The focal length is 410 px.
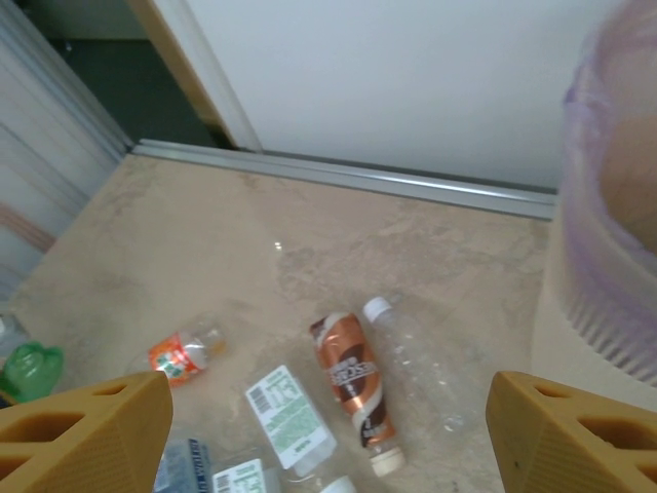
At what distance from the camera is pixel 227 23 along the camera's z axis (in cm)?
58.9

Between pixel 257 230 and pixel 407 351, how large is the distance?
0.311 m

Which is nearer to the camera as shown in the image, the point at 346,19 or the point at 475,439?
the point at 475,439

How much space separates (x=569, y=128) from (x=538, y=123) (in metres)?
0.361

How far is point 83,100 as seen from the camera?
0.768m

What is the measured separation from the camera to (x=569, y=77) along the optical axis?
45.0cm

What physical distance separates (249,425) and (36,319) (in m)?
0.425

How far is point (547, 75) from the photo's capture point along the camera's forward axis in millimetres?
458

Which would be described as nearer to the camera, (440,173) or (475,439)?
(475,439)

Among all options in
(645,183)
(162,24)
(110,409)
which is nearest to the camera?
(110,409)

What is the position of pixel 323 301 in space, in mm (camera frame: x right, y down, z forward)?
(-3, 75, 527)

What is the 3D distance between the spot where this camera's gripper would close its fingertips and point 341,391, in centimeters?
33.7

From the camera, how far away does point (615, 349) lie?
0.694ft

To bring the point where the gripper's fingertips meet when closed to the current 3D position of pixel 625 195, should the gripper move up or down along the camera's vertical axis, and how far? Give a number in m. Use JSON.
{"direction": "up", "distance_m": 0.080}

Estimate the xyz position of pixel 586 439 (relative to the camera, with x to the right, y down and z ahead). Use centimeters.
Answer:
(4.1, 3.1, 6.3)

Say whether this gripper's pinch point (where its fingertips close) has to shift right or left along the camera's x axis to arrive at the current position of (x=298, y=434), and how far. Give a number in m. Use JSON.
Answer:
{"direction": "left", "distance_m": 0.029}

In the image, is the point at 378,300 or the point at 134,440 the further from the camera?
the point at 378,300

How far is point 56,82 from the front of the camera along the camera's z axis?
2.377 ft

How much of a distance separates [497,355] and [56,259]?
0.722 meters

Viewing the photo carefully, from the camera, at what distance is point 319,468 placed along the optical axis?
404mm

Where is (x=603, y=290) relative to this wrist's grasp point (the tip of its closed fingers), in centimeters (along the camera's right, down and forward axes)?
(12.8, -1.2, 9.3)

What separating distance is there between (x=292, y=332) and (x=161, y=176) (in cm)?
43.7

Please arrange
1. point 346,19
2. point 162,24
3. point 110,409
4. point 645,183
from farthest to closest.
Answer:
1. point 162,24
2. point 346,19
3. point 645,183
4. point 110,409

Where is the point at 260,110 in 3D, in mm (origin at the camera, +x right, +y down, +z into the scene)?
(-118, -240, 724)

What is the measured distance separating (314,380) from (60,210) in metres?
0.648

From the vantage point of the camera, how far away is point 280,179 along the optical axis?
67.4cm

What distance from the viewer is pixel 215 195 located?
0.693 m
